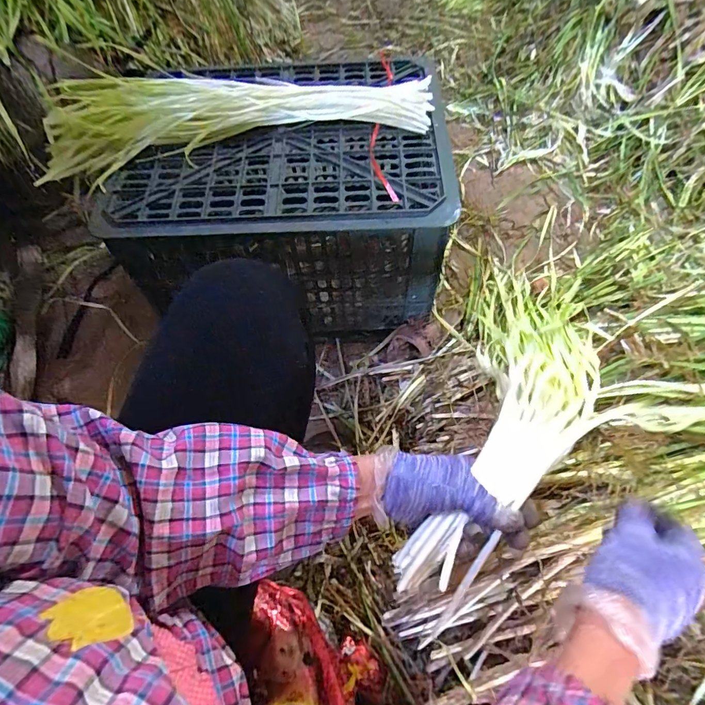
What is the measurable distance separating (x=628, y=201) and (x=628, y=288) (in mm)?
269

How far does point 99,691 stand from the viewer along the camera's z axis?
0.189 metres

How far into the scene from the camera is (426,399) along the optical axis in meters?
0.672

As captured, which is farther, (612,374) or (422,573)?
(612,374)

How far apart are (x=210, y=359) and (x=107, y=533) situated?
585 millimetres

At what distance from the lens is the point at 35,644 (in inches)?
7.54

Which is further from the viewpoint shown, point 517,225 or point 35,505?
point 517,225

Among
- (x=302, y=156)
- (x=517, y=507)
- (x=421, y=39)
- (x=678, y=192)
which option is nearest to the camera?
(x=517, y=507)

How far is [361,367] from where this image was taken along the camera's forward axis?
0.759m

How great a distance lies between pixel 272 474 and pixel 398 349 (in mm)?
441

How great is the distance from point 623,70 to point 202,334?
1.096 m

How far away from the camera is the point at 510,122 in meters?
1.008

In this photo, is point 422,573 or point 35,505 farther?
point 422,573

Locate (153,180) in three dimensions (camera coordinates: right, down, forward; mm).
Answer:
(-283, -244, 579)

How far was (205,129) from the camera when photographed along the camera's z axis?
594 mm

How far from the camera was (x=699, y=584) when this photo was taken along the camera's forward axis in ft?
1.006

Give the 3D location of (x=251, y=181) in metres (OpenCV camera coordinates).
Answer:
(-0.142, -0.239, 0.571)

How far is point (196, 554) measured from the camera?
0.305 meters

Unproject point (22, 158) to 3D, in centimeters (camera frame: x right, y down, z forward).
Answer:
(-63.9, -37.6, 78.6)

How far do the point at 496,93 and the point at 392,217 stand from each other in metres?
0.758

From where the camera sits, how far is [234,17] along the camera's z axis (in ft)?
3.219

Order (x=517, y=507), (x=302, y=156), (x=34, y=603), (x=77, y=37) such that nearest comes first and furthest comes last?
(x=34, y=603)
(x=517, y=507)
(x=302, y=156)
(x=77, y=37)

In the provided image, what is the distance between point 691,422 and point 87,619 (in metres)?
0.674
